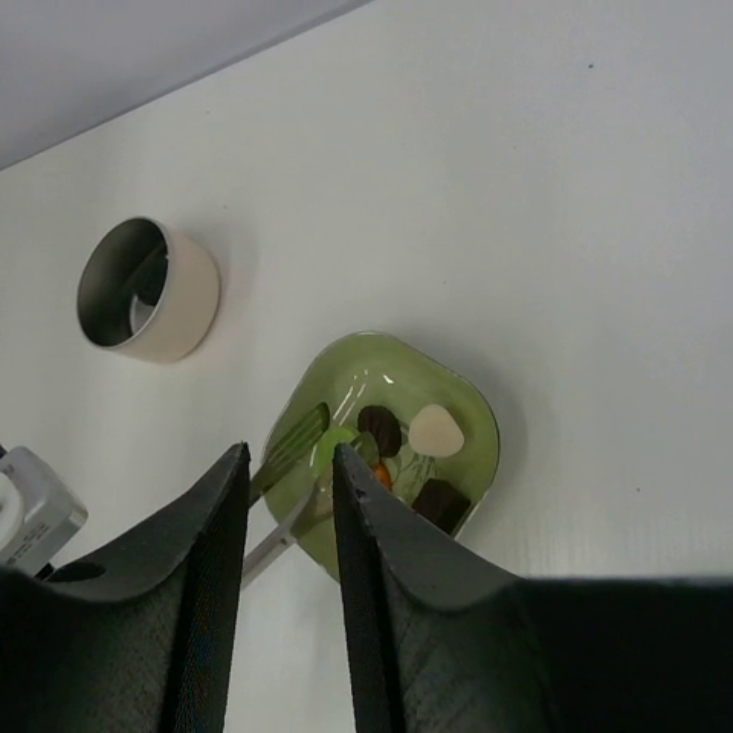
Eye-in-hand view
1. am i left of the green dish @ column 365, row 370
yes
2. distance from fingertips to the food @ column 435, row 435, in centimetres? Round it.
approx 23 centimetres
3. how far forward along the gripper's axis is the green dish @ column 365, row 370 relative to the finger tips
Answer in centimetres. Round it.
18 centimetres.
